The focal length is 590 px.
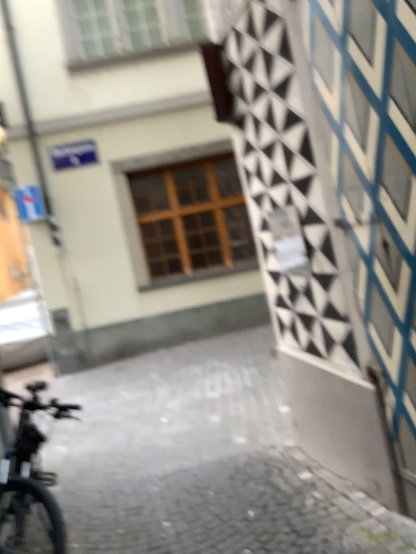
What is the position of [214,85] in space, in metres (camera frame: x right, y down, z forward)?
(0.05, -1.36, 4.15)

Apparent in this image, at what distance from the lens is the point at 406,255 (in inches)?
90.3

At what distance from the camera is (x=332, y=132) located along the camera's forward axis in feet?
8.68

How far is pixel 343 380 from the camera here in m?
3.21

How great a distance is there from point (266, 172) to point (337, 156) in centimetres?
104

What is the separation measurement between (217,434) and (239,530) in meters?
1.68

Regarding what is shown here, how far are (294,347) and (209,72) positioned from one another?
2027 mm

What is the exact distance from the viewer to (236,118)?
3.94 metres

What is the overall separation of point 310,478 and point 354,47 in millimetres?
2494

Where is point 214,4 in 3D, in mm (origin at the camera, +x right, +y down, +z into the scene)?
(47, -1795, 3827)

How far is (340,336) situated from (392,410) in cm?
53

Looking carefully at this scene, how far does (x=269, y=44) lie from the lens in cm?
314

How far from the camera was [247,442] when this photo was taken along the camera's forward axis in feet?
14.8

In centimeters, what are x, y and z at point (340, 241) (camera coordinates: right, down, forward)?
(65, -17, 286)

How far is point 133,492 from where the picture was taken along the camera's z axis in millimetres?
4087

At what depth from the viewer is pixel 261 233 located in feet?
13.1

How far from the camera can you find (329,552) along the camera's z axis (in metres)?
2.72
